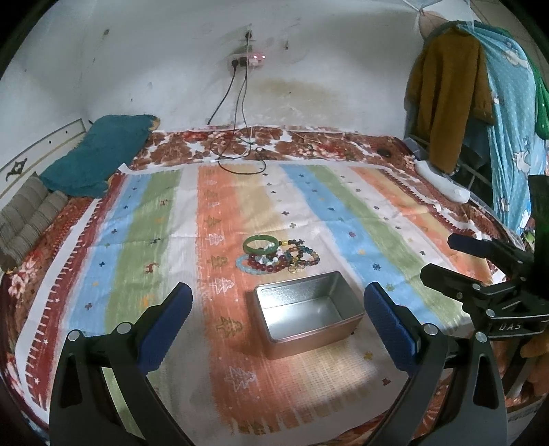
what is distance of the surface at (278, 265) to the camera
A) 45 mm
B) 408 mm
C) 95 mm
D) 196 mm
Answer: B)
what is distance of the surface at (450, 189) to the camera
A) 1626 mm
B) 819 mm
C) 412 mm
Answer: B)
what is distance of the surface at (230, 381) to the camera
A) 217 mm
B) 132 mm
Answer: A)
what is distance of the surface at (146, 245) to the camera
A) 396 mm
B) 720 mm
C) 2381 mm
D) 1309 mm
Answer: A)
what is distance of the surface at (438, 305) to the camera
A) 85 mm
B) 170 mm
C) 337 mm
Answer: C)
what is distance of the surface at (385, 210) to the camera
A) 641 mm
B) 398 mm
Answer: A)
